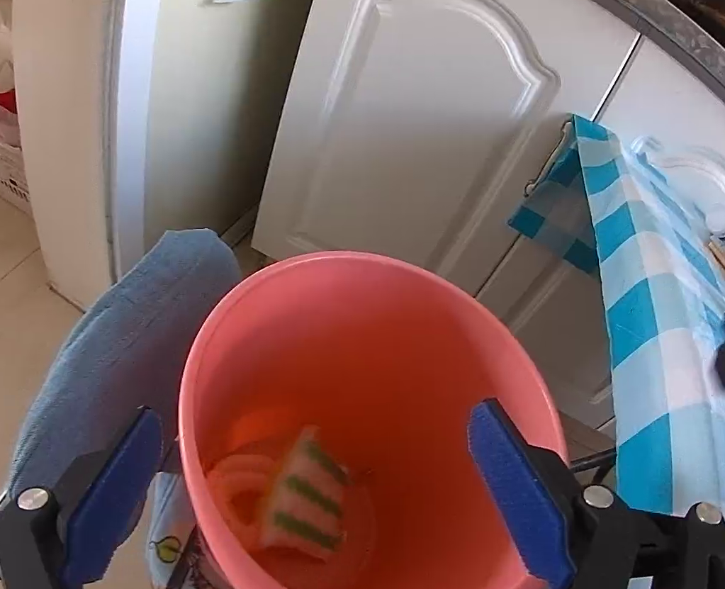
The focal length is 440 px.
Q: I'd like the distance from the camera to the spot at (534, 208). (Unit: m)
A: Looks like 0.564 meters.
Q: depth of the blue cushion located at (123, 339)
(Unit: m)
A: It's about 0.210 meters away.
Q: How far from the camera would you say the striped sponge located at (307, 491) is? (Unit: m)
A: I'd estimate 0.309 meters.
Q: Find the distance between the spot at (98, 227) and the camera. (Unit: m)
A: Somewhere near 0.474 meters.
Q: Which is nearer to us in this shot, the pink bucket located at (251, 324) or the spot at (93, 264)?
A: Pretty sure it's the pink bucket located at (251, 324).
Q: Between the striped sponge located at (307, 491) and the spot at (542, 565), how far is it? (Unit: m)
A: roughly 0.272 meters
